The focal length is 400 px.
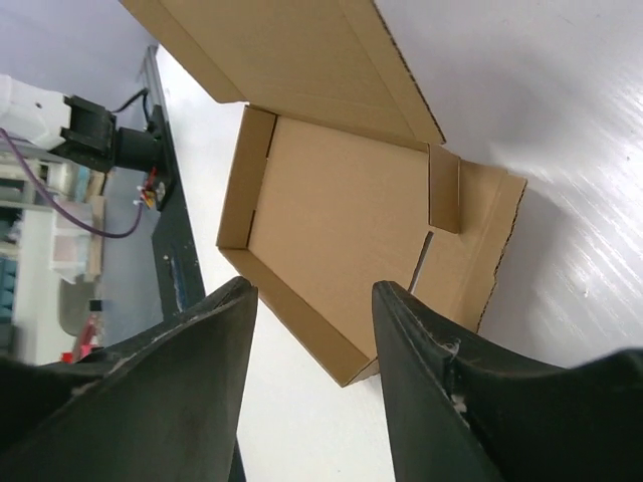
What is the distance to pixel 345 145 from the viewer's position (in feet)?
0.909

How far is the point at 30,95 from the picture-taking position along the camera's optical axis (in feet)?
1.589

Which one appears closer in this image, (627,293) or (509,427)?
(509,427)

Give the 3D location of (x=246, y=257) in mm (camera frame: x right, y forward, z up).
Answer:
(-66, 359, -18)

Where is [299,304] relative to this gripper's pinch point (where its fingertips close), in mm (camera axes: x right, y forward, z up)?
(-12, 144, -31)

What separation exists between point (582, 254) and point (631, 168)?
0.120 ft

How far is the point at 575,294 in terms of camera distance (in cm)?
15.8

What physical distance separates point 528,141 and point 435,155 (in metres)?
0.042

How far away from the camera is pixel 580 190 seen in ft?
0.525

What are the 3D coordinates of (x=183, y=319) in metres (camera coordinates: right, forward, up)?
(-0.034, 0.098, -0.020)

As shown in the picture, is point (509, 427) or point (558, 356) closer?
point (509, 427)

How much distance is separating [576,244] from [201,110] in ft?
1.553

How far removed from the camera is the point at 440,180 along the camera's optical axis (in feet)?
0.616

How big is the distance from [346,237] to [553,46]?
15.3cm

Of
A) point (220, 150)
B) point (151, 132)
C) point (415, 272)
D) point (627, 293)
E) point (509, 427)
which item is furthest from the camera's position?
point (151, 132)

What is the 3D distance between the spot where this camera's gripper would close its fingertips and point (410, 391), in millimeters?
66

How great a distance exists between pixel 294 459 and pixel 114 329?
0.635m

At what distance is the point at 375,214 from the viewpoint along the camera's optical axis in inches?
9.75

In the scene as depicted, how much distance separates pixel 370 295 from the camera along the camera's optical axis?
0.245 m

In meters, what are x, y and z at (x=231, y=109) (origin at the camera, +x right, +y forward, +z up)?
(-0.098, 0.439, 0.143)

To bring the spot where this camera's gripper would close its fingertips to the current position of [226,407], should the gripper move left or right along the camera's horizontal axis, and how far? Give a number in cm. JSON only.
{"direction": "left", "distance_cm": 2.1}

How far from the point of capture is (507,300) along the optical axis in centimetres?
17.9

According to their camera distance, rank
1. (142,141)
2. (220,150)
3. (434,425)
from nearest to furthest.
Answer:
(434,425) < (220,150) < (142,141)

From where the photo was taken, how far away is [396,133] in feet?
0.653

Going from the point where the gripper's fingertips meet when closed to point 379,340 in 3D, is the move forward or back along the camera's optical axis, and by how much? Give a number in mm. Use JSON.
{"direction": "back", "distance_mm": 18}

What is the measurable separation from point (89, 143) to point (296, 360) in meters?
0.437
